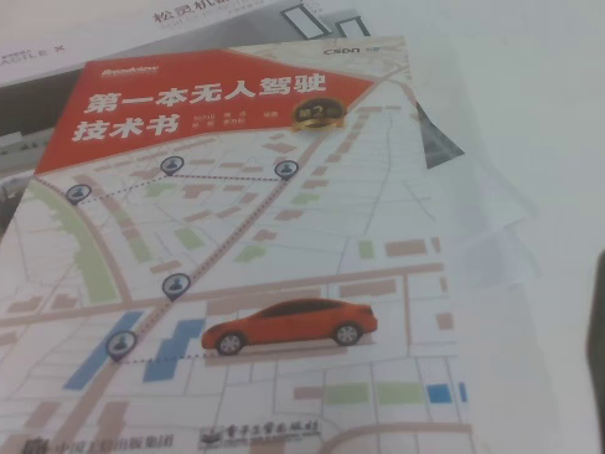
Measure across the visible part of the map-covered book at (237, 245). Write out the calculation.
True span ~ 17.9 cm
Edge pixels: (0, 245), (441, 245)
Apparent span = 441 - 0 = 441 px
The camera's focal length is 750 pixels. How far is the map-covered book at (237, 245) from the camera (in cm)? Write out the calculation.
Depth = focal length * true span / apparent span = 750 * 17.9 / 441 = 30.4 cm
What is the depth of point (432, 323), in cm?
26.0
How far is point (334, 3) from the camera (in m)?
0.47
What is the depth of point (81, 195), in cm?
32.8
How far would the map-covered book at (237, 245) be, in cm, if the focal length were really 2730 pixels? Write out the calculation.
Depth = focal length * true span / apparent span = 2730 * 17.9 / 441 = 110.8 cm
